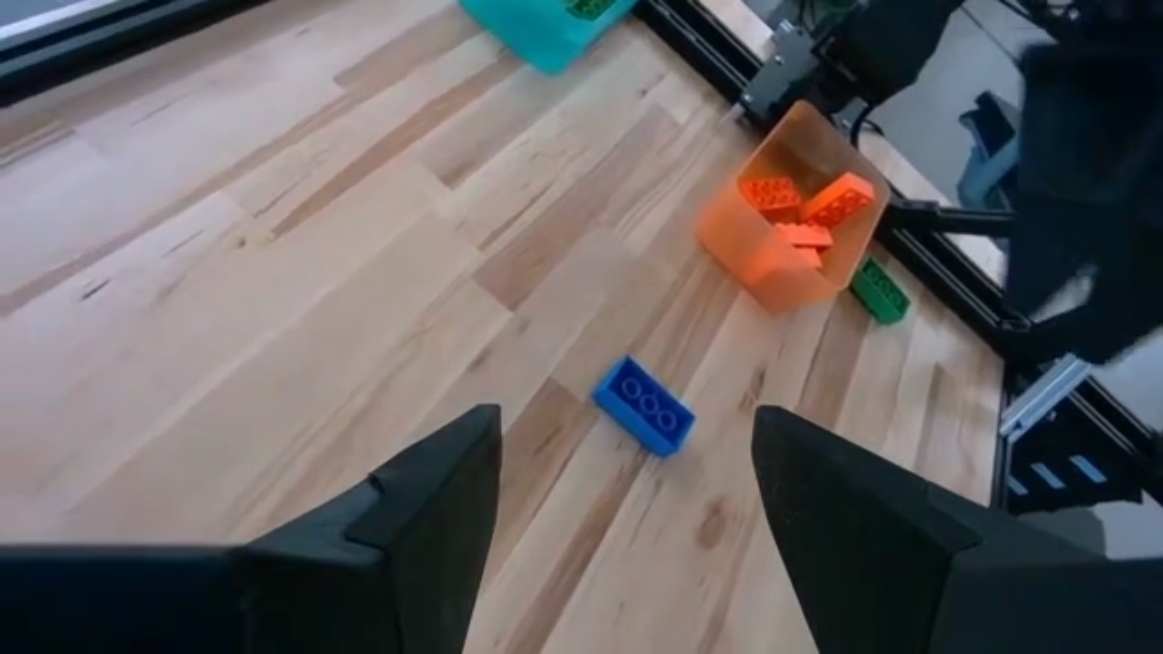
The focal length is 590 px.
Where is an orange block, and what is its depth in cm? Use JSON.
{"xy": [849, 193], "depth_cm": 54.0}
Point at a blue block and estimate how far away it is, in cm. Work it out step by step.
Location: (631, 396)
Edge pixels: (606, 374), (683, 442)
Size in pixels = sqrt((683 - 606)**2 + (442 - 374)**2) = 103 px
Physical size ~ 7.0 cm
Distance from the camera = focal length * physical size / size in pixels = 590 * 7.0 / 103 = 40.1 cm
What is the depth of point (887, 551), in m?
0.069
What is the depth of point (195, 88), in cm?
36.0
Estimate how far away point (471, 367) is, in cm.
36.9
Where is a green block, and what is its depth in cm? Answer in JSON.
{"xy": [874, 287], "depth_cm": 56.9}
